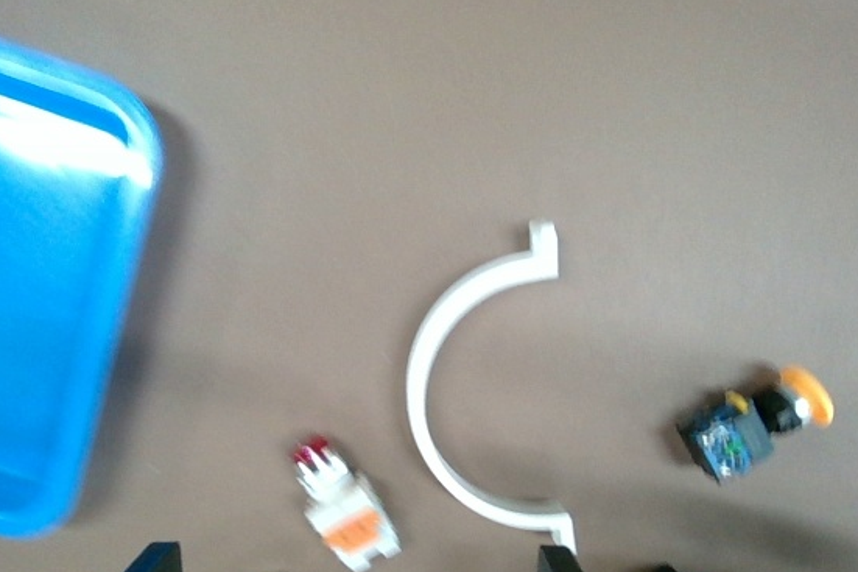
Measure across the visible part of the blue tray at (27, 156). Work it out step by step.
Real size ≈ 26.3 cm
Edges: (28, 52), (28, 535)
Apparent size = 535 - 52 = 483 px
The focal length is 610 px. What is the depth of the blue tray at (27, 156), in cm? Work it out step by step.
Depth = focal length × real size / apparent size = 610 × 26.3 / 483 = 33.2 cm
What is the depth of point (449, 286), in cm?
35.9
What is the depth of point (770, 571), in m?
0.40
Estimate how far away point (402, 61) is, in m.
0.34
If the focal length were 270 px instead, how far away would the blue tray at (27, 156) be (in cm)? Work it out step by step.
Depth = focal length × real size / apparent size = 270 × 26.3 / 483 = 14.7 cm
